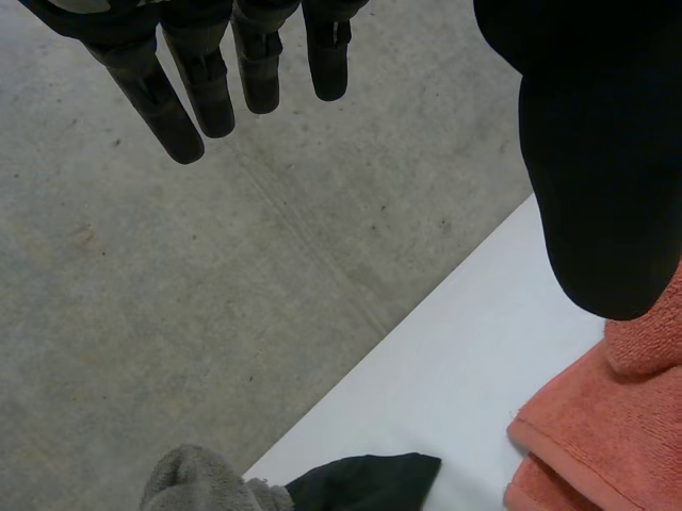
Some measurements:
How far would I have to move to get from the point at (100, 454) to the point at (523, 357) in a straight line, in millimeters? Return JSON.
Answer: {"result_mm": 557}
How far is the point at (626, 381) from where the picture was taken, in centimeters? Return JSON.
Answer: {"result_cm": 27.7}
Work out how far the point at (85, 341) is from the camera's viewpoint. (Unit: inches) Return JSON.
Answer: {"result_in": 22.3}
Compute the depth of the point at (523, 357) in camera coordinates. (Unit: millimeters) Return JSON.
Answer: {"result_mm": 400}
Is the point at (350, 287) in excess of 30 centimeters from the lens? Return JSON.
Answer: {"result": true}
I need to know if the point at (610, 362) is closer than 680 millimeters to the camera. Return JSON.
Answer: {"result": true}
